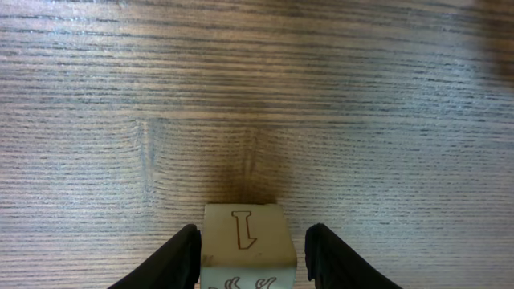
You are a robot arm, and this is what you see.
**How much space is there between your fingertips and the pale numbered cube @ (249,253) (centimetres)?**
around 1.2 centimeters

